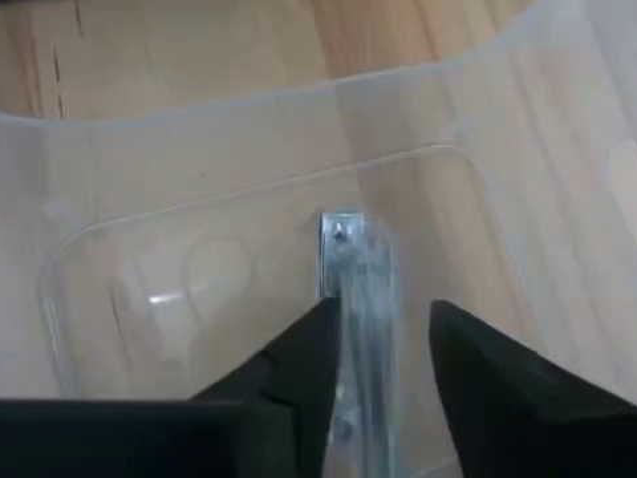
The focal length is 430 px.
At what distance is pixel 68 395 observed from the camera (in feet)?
0.472

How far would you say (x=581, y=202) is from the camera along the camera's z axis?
0.609ft

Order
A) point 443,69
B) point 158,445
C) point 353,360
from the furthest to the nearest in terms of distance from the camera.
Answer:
point 443,69
point 353,360
point 158,445

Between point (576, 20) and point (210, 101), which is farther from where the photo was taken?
point (576, 20)

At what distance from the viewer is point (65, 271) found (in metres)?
0.152

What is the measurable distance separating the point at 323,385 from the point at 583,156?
179 mm

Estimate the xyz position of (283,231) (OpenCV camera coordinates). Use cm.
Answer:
(-1.3, -0.3, 16.4)

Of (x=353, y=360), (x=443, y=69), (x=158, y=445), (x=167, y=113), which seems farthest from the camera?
(x=443, y=69)

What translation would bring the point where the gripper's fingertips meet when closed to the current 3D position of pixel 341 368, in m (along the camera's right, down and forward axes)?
(-0.012, 0.024, 0.034)

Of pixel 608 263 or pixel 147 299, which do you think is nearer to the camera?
pixel 147 299

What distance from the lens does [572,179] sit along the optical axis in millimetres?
187

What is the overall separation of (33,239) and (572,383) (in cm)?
16.3

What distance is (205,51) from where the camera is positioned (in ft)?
0.575

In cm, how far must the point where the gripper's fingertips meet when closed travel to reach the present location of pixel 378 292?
5.1

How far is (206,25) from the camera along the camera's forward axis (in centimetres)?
17.7

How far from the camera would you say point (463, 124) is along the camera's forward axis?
0.606ft

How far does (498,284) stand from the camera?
6.74 inches

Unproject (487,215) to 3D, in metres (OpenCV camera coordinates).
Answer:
(0.072, -0.010, 0.177)

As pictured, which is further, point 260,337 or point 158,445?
point 260,337

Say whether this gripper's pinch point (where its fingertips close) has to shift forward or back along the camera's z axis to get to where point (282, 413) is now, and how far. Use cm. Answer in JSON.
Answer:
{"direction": "back", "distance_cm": 5.3}

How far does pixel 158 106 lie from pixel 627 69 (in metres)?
0.223

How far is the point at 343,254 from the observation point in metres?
0.144

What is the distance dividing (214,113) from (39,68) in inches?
2.49

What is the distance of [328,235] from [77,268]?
8.6 cm

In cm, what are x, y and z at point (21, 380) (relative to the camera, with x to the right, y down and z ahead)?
(-9.4, 4.5, 14.3)

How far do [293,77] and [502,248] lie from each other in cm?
11.2

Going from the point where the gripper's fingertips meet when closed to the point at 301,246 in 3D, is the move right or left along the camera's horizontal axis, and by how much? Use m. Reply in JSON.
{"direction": "left", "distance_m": 0.025}
